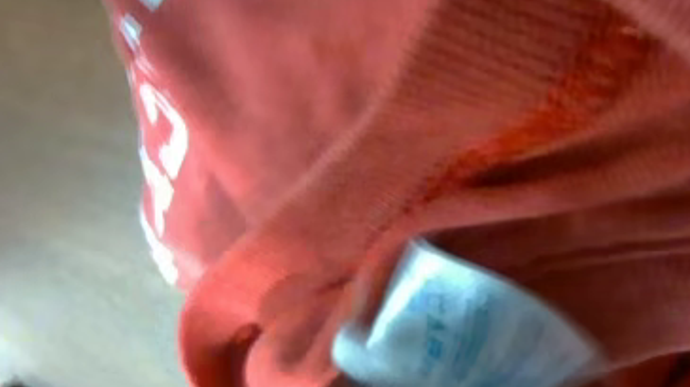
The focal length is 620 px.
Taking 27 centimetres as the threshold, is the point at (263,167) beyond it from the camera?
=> No.
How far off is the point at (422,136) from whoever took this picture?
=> The depth is 7.3 centimetres.
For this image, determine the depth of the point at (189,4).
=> The depth is 11.3 centimetres.
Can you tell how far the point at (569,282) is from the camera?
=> Somewhere near 8.3 centimetres.
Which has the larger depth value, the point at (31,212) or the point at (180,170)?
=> The point at (31,212) lies farther out.
